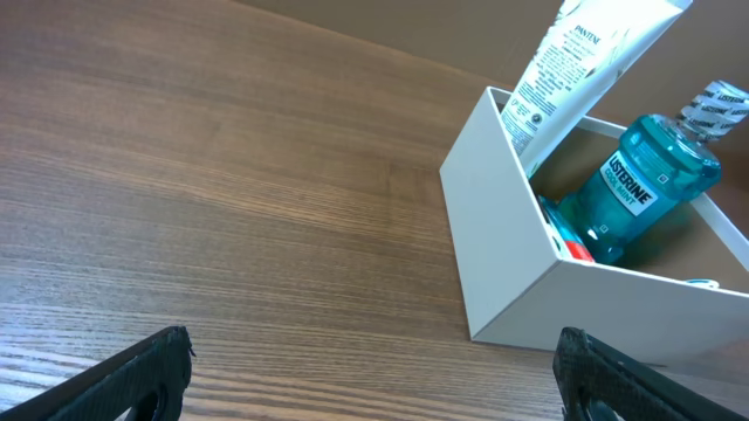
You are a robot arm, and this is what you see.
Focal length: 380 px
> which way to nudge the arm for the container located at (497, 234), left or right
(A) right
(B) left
(A) right
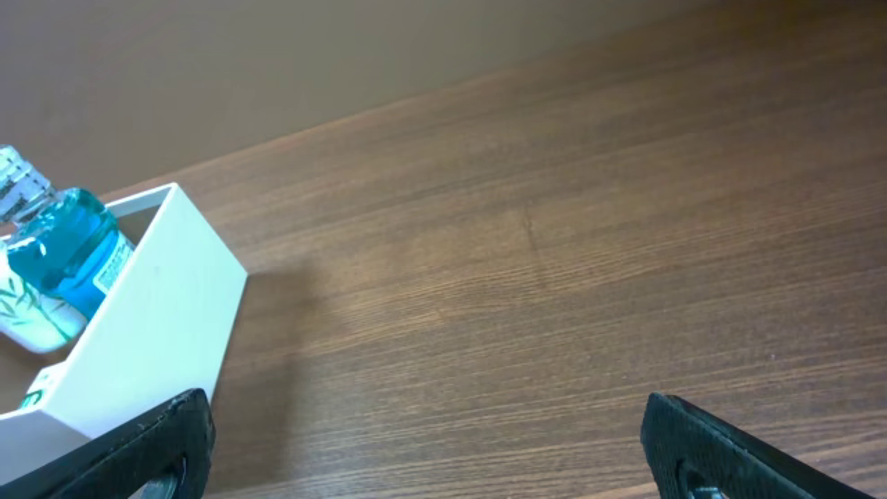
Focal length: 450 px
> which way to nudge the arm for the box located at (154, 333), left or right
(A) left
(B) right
(A) left
